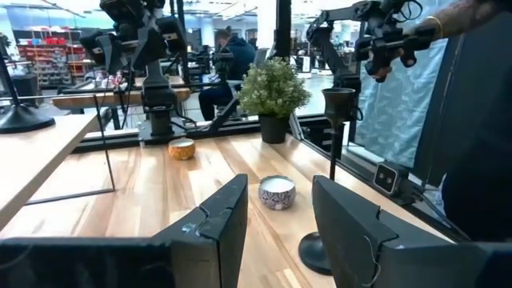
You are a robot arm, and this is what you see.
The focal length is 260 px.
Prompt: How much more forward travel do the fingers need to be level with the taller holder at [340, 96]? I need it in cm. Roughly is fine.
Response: 16 cm

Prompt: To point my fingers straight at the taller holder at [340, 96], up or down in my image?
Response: up

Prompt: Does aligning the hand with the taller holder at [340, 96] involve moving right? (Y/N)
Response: Y

